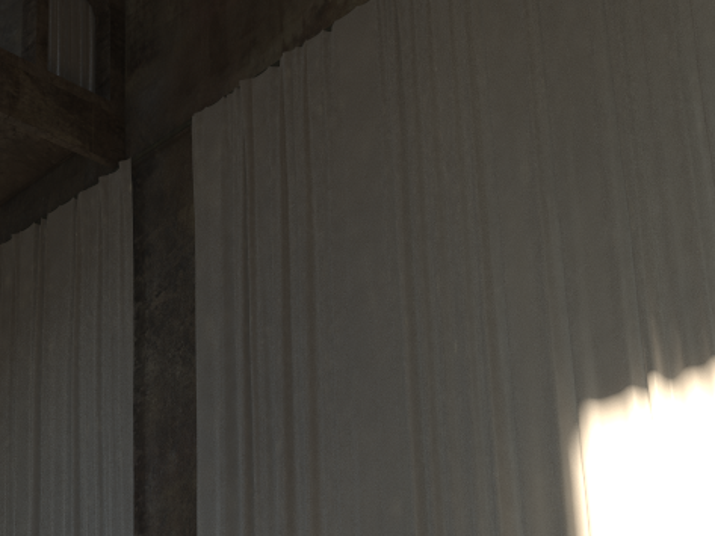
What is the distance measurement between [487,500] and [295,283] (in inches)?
123

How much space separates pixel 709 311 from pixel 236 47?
6544mm

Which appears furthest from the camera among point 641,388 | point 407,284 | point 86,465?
point 86,465

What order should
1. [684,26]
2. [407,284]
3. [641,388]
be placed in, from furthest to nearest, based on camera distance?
[407,284] → [684,26] → [641,388]

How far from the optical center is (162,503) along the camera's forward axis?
40.5 ft

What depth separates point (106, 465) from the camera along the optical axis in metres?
12.9

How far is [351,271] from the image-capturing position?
11.2 metres

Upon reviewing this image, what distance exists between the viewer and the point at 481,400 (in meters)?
9.74

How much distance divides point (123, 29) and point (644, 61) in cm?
722

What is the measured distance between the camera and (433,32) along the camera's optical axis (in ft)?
37.3

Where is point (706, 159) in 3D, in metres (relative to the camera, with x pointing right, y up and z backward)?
(2.32, 0.72, -9.04)

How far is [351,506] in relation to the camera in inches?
407

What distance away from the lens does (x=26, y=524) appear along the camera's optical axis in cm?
1365

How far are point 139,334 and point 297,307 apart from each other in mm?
2469

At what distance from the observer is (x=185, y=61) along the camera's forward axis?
46.6 feet

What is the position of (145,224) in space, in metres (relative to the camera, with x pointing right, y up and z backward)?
(-2.11, 0.40, -13.89)

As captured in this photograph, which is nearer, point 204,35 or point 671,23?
point 671,23

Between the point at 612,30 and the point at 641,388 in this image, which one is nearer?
the point at 641,388

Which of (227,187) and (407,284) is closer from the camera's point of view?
(407,284)

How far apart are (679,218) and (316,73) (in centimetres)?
433

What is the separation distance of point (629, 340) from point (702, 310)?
0.56 metres

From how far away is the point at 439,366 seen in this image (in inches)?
401

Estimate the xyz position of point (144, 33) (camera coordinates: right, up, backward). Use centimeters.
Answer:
(-221, 237, -1493)
